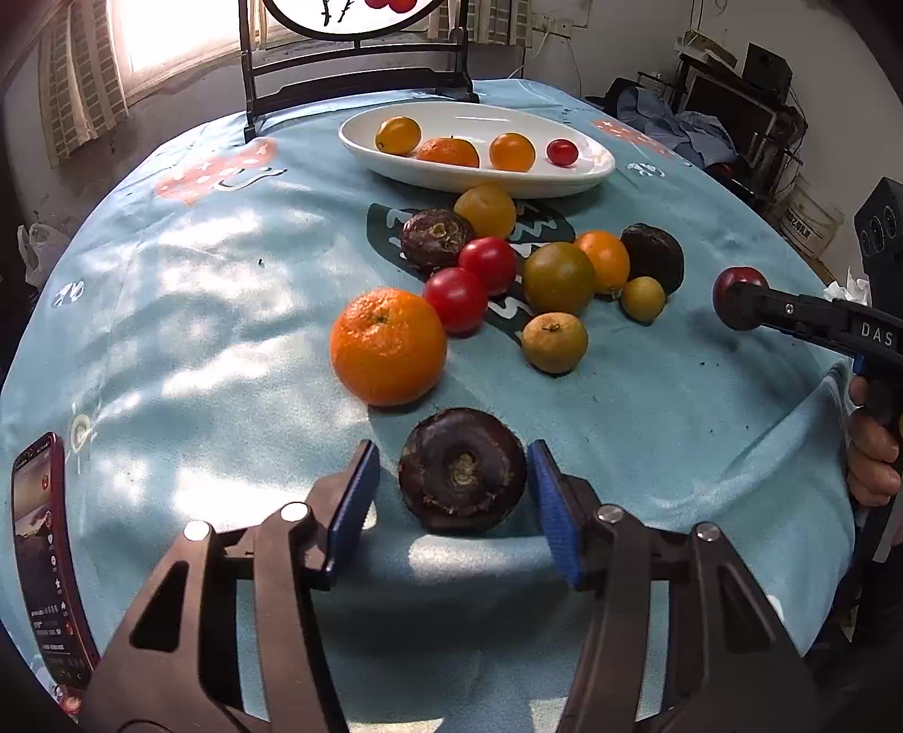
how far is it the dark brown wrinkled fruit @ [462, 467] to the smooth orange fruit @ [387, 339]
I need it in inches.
2.0 inches.

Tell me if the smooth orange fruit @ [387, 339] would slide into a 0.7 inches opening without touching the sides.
No.

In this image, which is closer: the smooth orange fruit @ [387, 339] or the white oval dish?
The smooth orange fruit.

